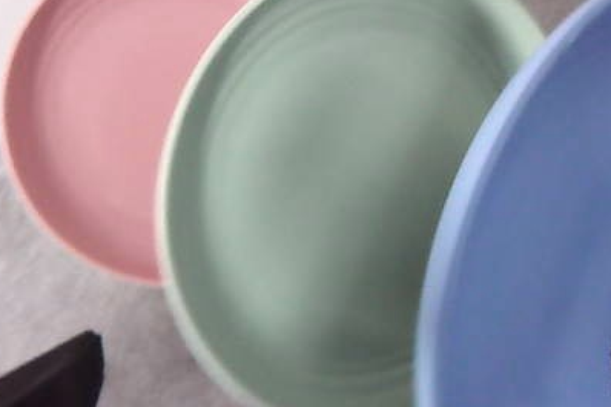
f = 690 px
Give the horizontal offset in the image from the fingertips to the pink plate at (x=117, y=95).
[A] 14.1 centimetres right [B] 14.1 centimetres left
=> B
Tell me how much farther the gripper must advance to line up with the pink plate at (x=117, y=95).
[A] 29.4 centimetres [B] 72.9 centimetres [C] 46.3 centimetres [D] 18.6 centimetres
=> A
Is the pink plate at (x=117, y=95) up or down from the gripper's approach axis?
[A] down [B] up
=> A
